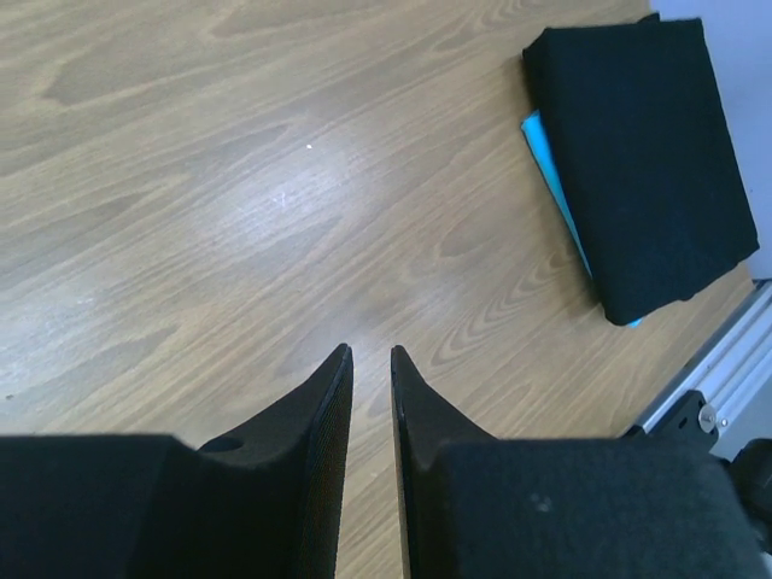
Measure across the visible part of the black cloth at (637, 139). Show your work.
True size ~ 25.7 cm
Edges: (608, 27), (679, 298)
Size in the image = sqrt((679 - 608)**2 + (298 - 27)**2) = 280 px
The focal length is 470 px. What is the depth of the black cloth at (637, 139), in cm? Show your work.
Distance from the camera = focal length * true size / size in the image = 470 * 25.7 / 280 = 43.1 cm
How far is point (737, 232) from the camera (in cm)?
50.4
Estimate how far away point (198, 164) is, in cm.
30.4
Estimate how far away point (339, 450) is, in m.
0.114
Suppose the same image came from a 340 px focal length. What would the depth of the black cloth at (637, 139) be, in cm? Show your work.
Distance from the camera = focal length * true size / size in the image = 340 * 25.7 / 280 = 31.2 cm
